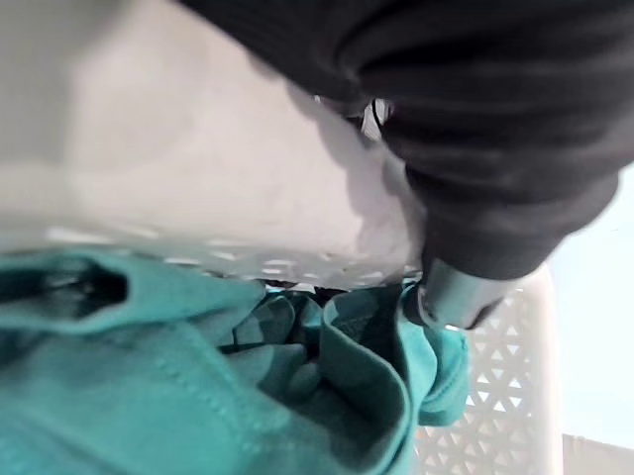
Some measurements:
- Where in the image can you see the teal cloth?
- <199, 397>
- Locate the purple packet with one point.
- I can't answer that: there isn't a purple packet in the photo.
